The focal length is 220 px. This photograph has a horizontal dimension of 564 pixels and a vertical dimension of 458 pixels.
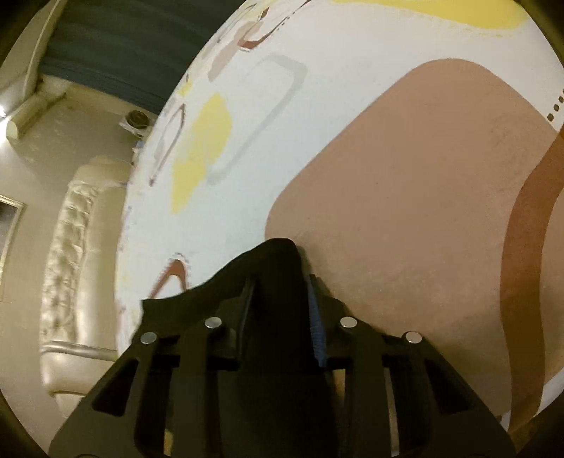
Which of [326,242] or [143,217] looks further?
[143,217]

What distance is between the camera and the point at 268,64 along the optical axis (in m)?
0.210

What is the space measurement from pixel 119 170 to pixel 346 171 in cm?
194.7

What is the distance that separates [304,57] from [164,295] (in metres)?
0.349

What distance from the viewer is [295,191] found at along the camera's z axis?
0.135m

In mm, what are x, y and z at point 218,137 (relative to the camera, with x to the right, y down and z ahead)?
(-78, -112, 246)

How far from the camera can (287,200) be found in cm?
13.8

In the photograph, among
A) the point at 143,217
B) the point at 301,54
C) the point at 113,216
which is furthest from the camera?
the point at 113,216

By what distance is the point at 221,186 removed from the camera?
0.681ft

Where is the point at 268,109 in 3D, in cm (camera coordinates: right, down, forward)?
(-1.3, -11.1, 18.1)

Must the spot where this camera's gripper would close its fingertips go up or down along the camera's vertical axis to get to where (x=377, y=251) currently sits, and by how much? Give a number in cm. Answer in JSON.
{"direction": "up", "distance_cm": 2.6}

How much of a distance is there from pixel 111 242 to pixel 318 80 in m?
1.478

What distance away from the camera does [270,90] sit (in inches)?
7.41

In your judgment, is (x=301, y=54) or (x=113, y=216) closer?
(x=301, y=54)

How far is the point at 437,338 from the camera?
6.2 centimetres

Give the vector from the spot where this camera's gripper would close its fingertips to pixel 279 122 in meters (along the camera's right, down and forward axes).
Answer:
(-0.003, -0.123, 0.034)

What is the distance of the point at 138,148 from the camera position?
1570mm

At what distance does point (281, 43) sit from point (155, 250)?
39.9 cm

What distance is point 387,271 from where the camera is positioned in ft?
0.280

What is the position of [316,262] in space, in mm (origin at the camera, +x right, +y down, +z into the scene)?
(18, 18, 113)

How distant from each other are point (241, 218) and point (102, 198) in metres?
1.646

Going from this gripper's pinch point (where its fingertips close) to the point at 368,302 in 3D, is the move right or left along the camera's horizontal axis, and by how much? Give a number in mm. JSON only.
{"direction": "right", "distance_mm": 38}

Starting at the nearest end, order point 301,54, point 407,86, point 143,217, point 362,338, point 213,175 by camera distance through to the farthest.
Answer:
point 362,338, point 407,86, point 301,54, point 213,175, point 143,217

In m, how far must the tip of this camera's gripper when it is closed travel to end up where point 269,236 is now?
0.035

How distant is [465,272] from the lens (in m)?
0.061

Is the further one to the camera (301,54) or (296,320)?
(301,54)

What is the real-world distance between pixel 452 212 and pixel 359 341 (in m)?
0.063
